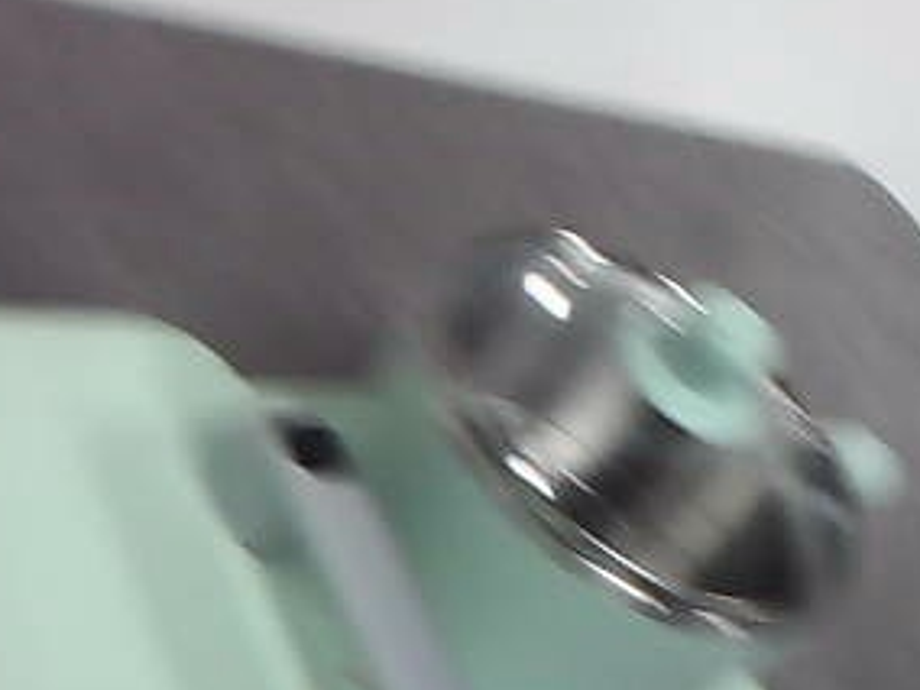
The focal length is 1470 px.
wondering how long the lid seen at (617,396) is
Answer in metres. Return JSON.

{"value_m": 0.154}

